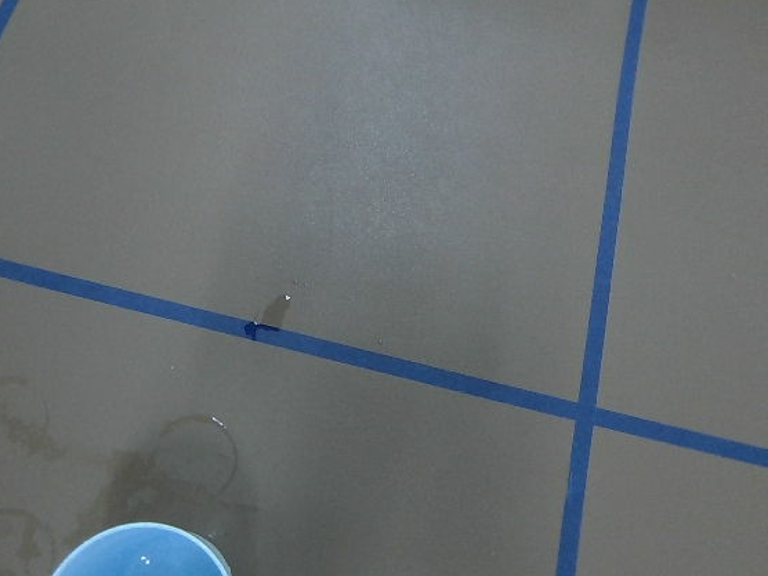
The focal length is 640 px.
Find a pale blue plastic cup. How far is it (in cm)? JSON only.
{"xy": [137, 565], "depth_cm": 30.8}
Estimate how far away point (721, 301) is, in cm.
36.9
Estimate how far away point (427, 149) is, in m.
0.387
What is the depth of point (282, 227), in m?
0.368
